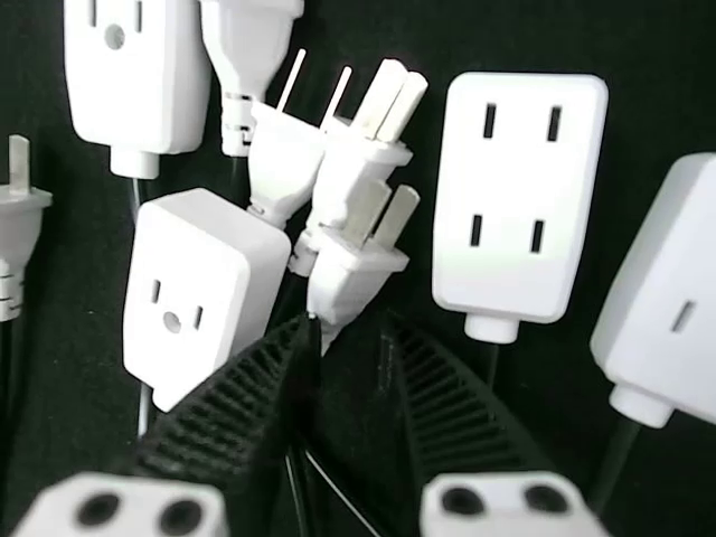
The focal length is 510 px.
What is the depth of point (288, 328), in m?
0.117
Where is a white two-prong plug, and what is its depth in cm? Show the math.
Pixel: (356, 262)
Endpoints: (312, 315), (413, 190)
Size in the image = √((413 - 312)² + (315 - 190)²) = 161 px
True size ≈ 3.7 cm
Depth = focal length × true size / size in the image = 510 × 3.7 / 161 = 11.7 cm
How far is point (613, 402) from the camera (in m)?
0.104
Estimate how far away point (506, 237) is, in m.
0.100
